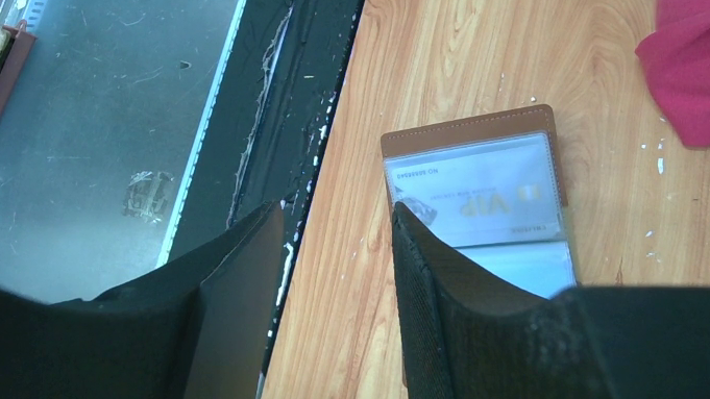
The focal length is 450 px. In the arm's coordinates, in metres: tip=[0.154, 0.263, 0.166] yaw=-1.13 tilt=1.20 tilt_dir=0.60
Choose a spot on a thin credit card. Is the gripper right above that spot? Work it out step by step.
Thin credit card: pixel (475, 188)
Spot straight below the gripper: (436, 253)
Error right in the image ≈ 0.032 m
Error up in the image ≈ 0.032 m
Image right, in the arm's axes = (cos(yaw), sin(yaw)) = (cos(-1.13), sin(-1.13)) = (0.427, -0.904)
Image up, in the arm's axes = (-sin(yaw), cos(yaw)) = (0.904, 0.427)
Move = error right · image right + error up · image up = 0.032 · (0.427, -0.904) + 0.032 · (0.904, 0.427) = (0.043, -0.015) m
Target = tip + move = (0.154, 0.263) + (0.043, -0.015) = (0.197, 0.248) m
Length of the move = √(0.043² + (-0.015)²) = 0.046 m
Lined up (within 0.02 m)? 0.046 ≥ 0.02, so no
